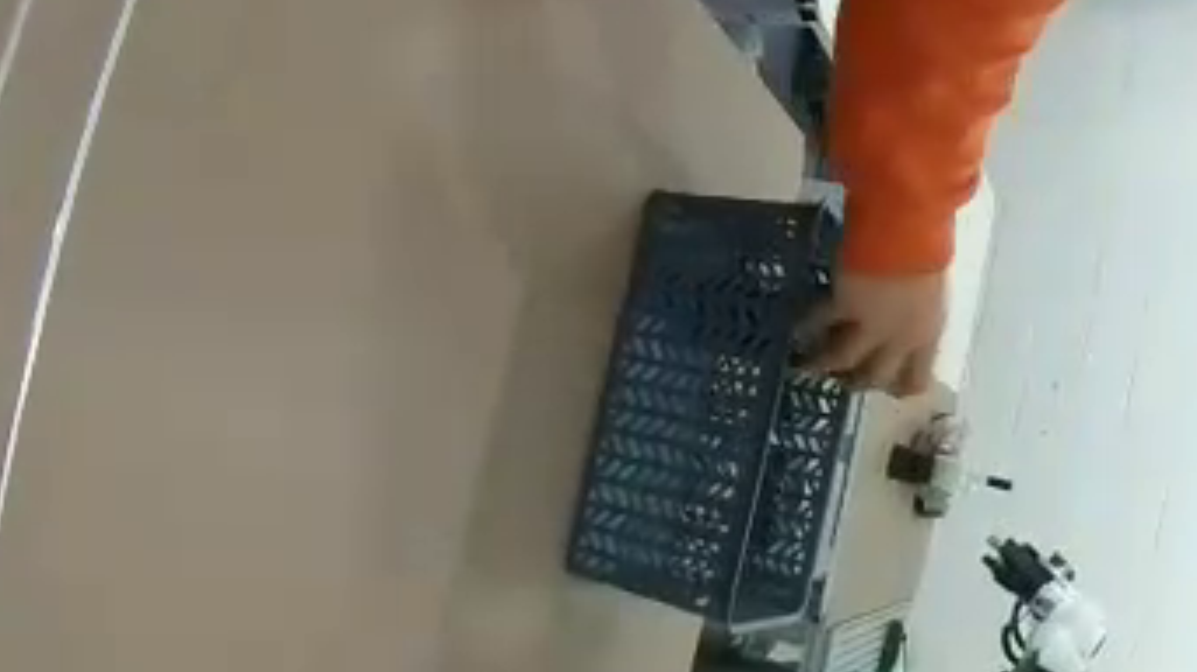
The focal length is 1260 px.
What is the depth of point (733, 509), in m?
0.84
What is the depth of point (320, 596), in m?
0.60
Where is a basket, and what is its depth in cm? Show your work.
Pixel: (719, 453)
Opposite edges: (684, 607), (772, 204)
Size in pixels = √((772 − 684)² + (607 − 204)²) = 412 px
True size ≈ 28.1 cm
Depth = focal length × true size ÷ size in pixels = 1260 × 28.1 ÷ 412 = 85.9 cm
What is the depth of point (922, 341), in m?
0.76
